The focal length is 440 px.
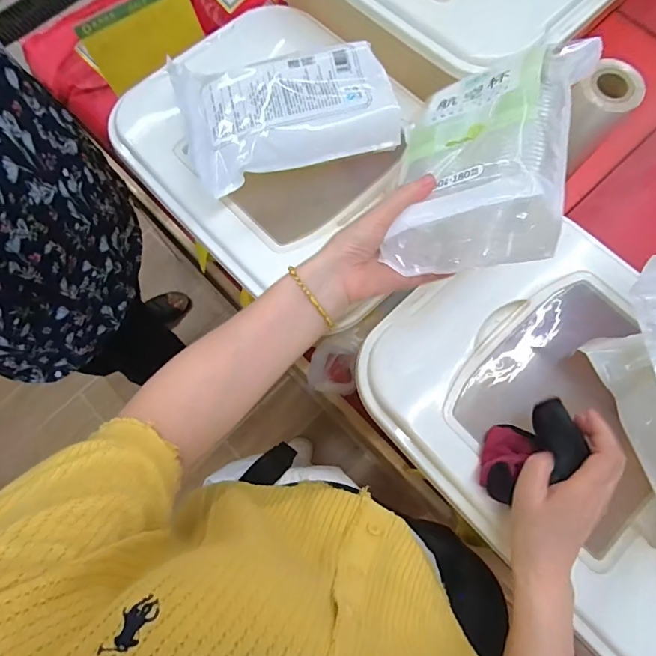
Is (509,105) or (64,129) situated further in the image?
(64,129)

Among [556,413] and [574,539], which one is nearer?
[574,539]

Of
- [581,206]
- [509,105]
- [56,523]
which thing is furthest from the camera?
[581,206]

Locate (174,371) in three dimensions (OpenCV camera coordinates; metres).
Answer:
(-0.130, 0.037, 0.372)

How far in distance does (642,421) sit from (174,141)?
0.592 metres

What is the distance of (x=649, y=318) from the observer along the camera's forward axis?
0.392 meters

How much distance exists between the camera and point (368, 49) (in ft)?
1.682

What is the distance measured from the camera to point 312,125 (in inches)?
19.11

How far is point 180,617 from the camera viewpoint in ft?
0.678

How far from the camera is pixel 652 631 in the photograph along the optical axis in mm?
408

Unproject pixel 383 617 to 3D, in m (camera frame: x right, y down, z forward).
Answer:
(0.039, 0.206, 0.312)

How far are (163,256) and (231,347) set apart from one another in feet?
4.304

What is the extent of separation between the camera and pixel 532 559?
370mm

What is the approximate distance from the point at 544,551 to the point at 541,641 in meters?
0.068

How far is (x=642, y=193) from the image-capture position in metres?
0.652

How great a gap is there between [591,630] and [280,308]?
0.425 metres

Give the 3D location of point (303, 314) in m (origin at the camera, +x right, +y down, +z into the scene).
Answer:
(-0.021, -0.011, 0.372)

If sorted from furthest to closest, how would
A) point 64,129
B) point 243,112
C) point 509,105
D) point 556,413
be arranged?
point 64,129 > point 243,112 > point 556,413 > point 509,105

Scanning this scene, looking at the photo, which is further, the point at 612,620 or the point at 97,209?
the point at 97,209

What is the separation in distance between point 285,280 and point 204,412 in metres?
0.129

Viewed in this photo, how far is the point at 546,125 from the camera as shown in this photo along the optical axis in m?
0.349

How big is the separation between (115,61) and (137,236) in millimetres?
285

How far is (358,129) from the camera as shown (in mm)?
492
